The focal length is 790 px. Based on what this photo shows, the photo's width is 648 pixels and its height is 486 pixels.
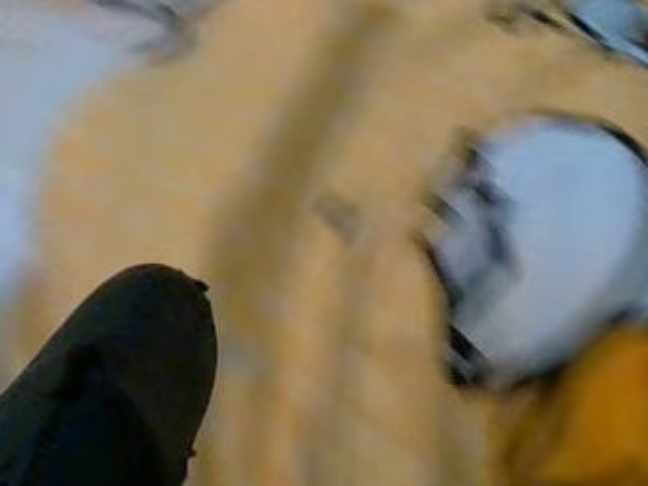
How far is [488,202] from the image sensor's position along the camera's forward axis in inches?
12.42

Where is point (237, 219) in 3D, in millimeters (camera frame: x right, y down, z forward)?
(-34, -9, 320)

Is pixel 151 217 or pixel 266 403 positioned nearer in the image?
pixel 266 403

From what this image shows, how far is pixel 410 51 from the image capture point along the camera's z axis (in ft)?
1.29

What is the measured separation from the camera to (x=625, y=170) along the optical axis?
30.5 centimetres

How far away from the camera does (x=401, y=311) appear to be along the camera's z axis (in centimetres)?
30.3

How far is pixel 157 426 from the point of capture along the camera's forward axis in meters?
0.08

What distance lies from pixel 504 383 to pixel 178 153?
176 millimetres

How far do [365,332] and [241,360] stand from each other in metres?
0.05

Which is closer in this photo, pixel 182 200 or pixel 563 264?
pixel 563 264

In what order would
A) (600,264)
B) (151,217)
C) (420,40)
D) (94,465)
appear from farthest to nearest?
(420,40)
(151,217)
(600,264)
(94,465)

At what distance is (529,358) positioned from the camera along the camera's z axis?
27.7 cm

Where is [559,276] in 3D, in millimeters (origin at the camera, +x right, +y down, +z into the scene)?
(87, 12, 285)

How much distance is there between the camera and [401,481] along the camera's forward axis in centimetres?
28.1

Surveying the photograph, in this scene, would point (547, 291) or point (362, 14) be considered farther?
point (362, 14)

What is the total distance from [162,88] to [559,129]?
7.61 inches

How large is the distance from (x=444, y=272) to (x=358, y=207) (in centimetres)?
5.1

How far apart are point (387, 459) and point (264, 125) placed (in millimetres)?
156

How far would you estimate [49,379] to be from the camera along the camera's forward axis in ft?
0.25

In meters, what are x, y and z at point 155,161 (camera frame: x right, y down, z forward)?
(-0.074, -0.036, 0.363)

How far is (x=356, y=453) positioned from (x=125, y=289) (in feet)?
0.67

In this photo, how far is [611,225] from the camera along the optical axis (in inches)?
11.38

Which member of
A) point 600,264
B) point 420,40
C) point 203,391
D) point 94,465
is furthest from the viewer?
point 420,40
